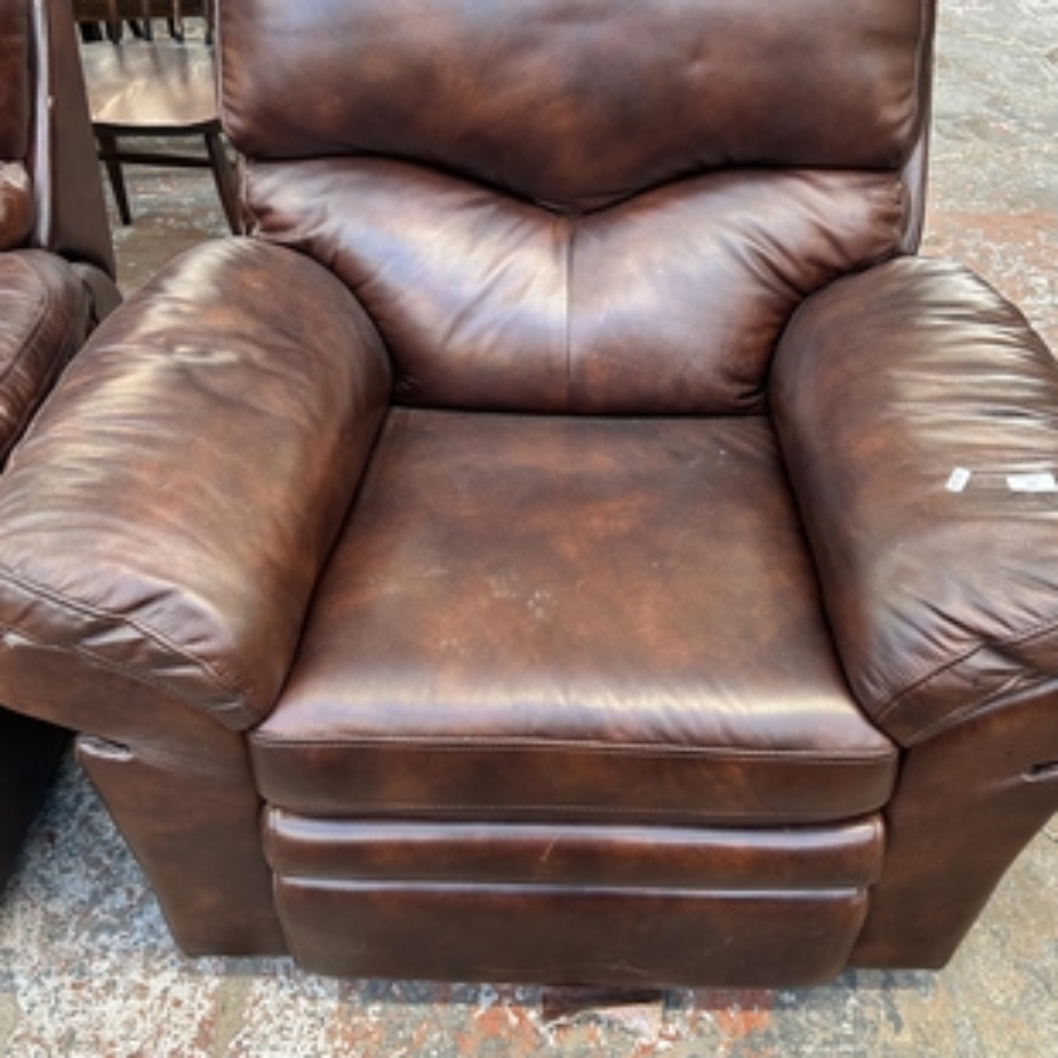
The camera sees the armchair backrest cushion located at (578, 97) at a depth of 181.5 cm.
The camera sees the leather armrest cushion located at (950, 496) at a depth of 149.9 cm.
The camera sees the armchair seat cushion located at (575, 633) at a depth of 153.0 cm.
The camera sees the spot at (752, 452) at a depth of 180.3 cm.
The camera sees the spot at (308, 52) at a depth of 180.6 cm.
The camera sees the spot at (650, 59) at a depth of 179.8 cm.
